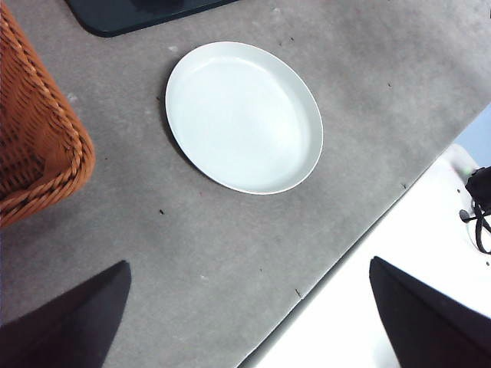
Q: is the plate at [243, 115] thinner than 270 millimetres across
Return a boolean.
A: true
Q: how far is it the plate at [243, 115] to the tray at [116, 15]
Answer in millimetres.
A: 170 millimetres
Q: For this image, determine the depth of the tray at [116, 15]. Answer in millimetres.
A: 373 millimetres
